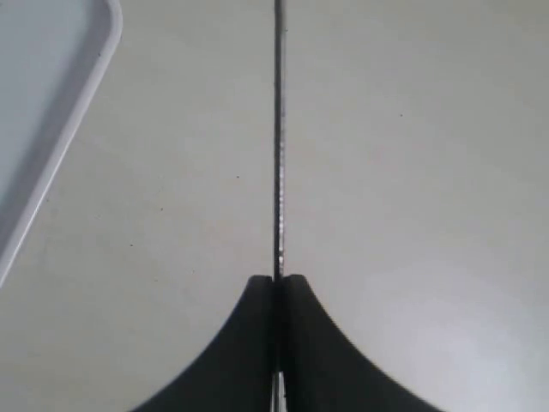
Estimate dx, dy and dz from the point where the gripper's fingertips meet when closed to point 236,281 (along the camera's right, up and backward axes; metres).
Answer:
(-0.026, -0.027, -0.156)

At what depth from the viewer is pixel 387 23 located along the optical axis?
12.31 inches

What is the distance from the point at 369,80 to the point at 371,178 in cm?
7.1

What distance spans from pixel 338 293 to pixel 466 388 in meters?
0.138

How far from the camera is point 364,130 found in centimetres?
30.6

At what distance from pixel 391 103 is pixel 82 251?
23.1 centimetres

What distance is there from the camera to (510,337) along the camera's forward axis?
0.348 m

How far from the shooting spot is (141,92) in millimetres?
258

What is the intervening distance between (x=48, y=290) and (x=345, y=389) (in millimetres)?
226

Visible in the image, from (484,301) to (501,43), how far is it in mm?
208

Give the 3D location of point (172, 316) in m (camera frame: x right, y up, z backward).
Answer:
(-0.062, -0.079, -0.263)

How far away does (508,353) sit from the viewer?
0.347m

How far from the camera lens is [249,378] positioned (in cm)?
6.9

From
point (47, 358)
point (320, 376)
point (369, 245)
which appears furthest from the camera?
point (369, 245)

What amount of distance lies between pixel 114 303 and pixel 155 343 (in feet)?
0.116

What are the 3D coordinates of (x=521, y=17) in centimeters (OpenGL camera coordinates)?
(20.5, 14.2, -35.3)

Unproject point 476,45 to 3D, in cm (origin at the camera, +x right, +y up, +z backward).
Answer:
(16.1, 11.4, -33.8)

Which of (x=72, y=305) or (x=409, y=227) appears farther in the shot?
(x=409, y=227)

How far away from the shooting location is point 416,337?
320 millimetres

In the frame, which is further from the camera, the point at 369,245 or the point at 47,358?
the point at 369,245

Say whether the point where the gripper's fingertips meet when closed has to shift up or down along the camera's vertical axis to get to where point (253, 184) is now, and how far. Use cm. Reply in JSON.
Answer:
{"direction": "up", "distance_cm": 3.7}

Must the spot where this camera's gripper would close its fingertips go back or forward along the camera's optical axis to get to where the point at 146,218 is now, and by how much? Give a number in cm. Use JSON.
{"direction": "forward", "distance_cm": 13.8}

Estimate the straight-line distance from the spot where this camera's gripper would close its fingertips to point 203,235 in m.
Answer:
0.156

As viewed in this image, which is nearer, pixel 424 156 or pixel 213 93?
pixel 213 93

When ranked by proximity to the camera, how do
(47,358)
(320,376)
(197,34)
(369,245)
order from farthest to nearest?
(369,245), (197,34), (47,358), (320,376)

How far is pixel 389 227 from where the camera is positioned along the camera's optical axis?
31.2 centimetres

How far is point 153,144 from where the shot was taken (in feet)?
0.852
